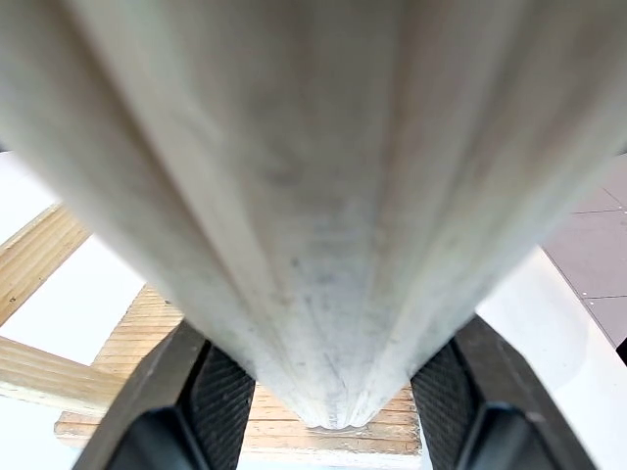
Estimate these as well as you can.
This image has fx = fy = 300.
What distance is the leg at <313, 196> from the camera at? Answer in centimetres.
3.9

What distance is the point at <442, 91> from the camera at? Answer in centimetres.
3.3

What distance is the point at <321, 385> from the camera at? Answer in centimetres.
7.4

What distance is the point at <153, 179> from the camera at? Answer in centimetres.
3.9

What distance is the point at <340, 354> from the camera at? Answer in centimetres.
6.4

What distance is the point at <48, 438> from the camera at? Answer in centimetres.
18.0

